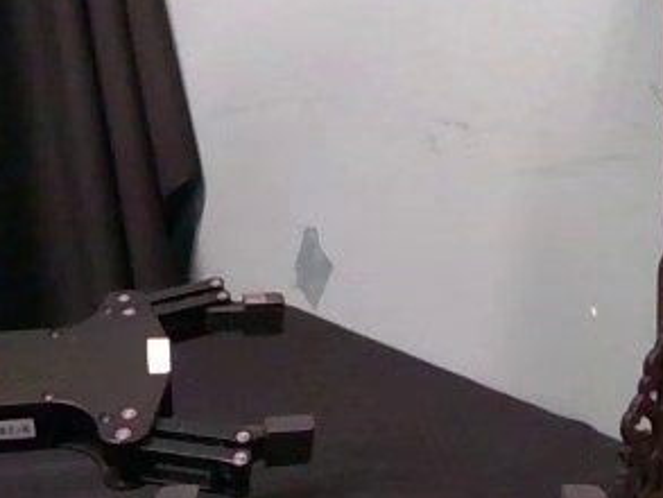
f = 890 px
camera proximity point (41,26) vs point (381,114) = point (381,114)
nearer the camera, point (100,365) or point (374,173) = point (100,365)
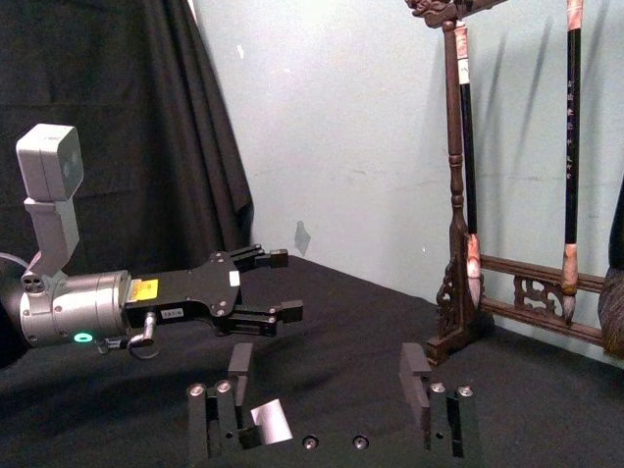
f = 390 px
camera proximity point (49,356) vs point (138,396) = point (138,396)
nearer the camera, point (311,344) or point (148,302) = point (148,302)
